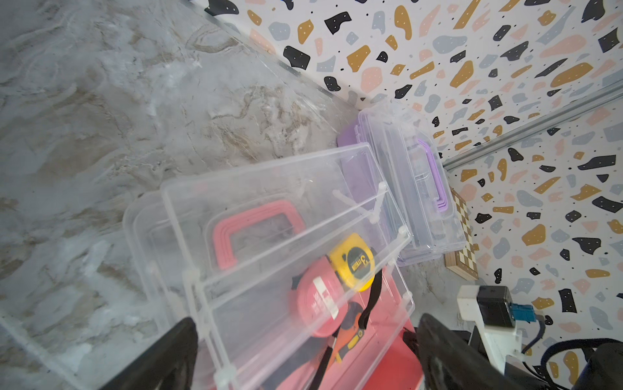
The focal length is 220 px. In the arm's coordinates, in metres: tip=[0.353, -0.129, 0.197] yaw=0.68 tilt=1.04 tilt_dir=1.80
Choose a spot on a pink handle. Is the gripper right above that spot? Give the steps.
Pink handle: at (228, 230)
Going straight down, the gripper lands at: (204, 316)
Gap right in the picture ~ 0.011 m
Gap up in the picture ~ 0.089 m
Picture right, in the arm's axes = (cos(yaw), sin(yaw)) = (cos(0.68), sin(0.68)) = (0.778, 0.629)
Picture up, in the arm's axes = (-sin(yaw), cos(yaw)) = (-0.629, 0.778)
Move = gap right * picture right + gap up * picture up = 0.011 * (0.778, 0.629) + 0.089 * (-0.629, 0.778) = (-0.047, 0.076) m
Goal = tip + move = (0.353, -0.129) + (-0.047, 0.076) = (0.306, -0.053) m
Length of the move = sqrt((-0.047)**2 + 0.076**2) = 0.089 m
Lined up (within 0.02 m)? 0.089 >= 0.02, so no
